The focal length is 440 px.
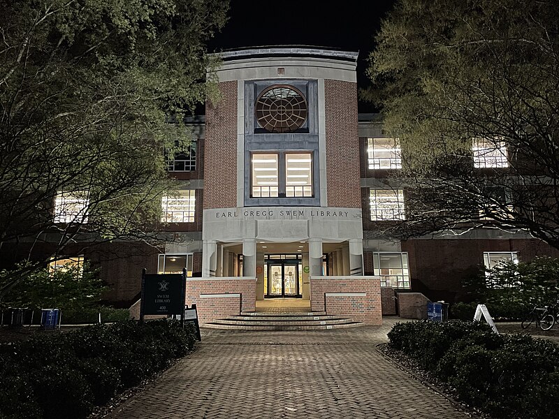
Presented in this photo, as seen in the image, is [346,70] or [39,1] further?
[346,70]

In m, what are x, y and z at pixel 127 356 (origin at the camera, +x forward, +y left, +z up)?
(7.43, 2.54, -2.46)

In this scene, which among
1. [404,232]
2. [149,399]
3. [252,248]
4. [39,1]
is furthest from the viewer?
[252,248]

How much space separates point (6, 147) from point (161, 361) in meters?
4.78

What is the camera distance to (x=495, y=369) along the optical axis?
5895mm

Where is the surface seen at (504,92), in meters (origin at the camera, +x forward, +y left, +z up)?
(8.56, -4.34, 2.26)

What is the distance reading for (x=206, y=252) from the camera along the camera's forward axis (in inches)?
837

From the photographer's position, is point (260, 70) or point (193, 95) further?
point (260, 70)

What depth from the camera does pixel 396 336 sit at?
36.8ft

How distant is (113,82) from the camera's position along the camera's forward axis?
11477mm

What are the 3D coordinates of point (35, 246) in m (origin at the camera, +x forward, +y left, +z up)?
(22.97, 12.59, -1.93)

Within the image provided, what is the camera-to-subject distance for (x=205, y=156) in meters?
21.8

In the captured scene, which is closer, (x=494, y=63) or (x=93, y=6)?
(x=494, y=63)

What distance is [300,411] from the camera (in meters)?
5.70

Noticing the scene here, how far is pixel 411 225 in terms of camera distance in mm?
10609

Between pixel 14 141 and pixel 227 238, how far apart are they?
1408 centimetres

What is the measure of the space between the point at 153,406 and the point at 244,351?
17.4 feet

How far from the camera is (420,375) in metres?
8.07

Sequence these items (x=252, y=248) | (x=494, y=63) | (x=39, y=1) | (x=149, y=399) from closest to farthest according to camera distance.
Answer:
1. (x=149, y=399)
2. (x=494, y=63)
3. (x=39, y=1)
4. (x=252, y=248)

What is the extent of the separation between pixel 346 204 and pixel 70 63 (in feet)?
43.9

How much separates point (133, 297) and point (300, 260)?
10293 millimetres

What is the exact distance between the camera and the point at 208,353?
1118cm

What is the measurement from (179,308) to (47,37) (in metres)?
8.46
